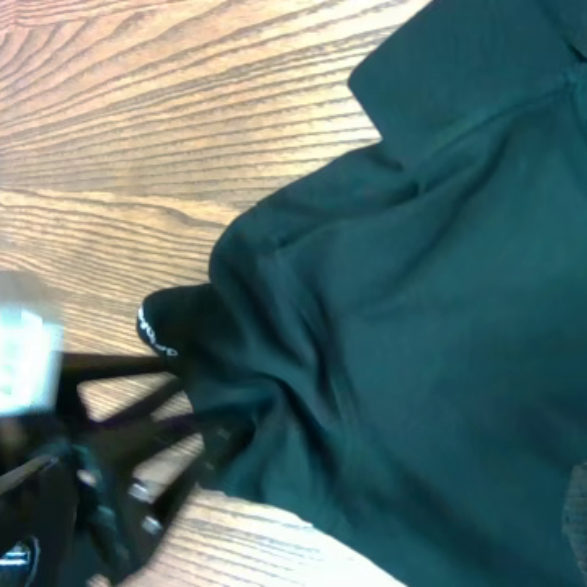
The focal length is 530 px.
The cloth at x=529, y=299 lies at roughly 238 mm from the camera.
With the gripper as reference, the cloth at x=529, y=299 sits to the right.
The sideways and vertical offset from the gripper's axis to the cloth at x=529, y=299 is 93 mm right and 31 mm down.
